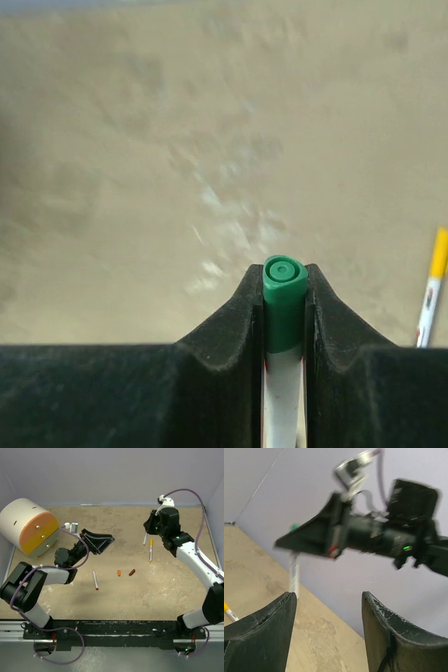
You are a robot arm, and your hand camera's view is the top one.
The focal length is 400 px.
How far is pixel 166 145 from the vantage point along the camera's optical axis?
45.6 centimetres

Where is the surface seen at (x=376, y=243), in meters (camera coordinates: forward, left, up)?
(0.338, -0.134, -0.017)

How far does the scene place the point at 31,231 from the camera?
0.51m

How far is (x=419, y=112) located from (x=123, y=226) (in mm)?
322

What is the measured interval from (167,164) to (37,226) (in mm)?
178

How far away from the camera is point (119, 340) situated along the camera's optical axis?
426 millimetres

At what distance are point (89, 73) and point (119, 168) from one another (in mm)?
144

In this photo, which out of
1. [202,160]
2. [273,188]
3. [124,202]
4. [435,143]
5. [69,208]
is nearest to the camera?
[435,143]

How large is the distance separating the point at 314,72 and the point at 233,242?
0.623 ft

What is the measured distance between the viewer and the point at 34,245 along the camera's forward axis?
1.646ft

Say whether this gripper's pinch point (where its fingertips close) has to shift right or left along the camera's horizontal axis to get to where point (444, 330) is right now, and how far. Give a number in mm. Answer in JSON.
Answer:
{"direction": "right", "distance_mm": 154}

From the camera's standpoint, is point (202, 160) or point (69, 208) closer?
point (202, 160)

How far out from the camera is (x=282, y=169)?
39.2 centimetres

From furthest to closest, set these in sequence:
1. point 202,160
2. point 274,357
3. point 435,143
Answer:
1. point 202,160
2. point 435,143
3. point 274,357

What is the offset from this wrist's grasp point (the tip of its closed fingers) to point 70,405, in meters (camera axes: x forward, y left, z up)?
(-0.114, 0.035, 0.003)

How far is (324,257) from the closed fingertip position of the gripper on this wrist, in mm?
219

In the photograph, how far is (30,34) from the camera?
0.59 metres

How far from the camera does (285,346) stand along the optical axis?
0.12 m

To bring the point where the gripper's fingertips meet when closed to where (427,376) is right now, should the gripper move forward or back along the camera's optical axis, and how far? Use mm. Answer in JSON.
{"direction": "back", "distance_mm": 117}

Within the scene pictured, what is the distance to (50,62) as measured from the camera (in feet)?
1.85

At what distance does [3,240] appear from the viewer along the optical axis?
52.5cm

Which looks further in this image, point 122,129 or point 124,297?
point 122,129

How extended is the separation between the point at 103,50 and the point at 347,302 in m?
0.42

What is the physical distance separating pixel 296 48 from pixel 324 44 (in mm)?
30

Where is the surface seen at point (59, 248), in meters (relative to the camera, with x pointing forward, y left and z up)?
(0.486, 0.182, -0.028)

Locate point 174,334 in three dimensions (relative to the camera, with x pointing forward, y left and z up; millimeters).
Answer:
(402, 47, -107)

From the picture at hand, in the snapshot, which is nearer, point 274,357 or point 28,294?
point 274,357
